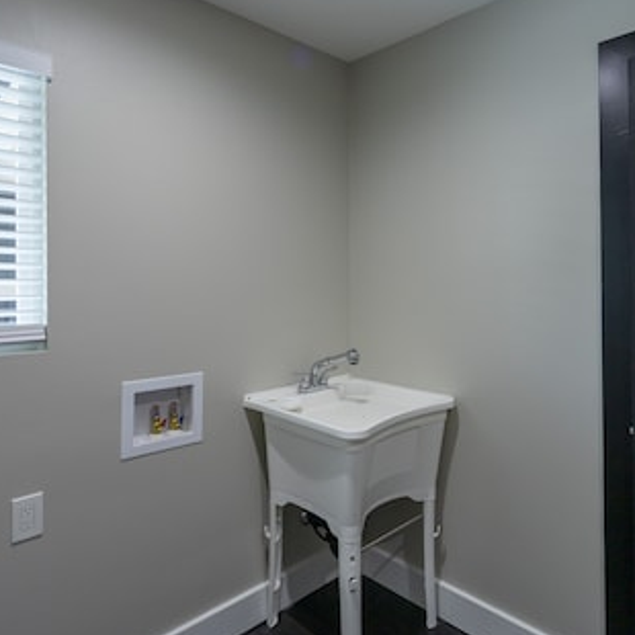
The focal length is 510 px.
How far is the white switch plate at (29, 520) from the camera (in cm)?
146.6
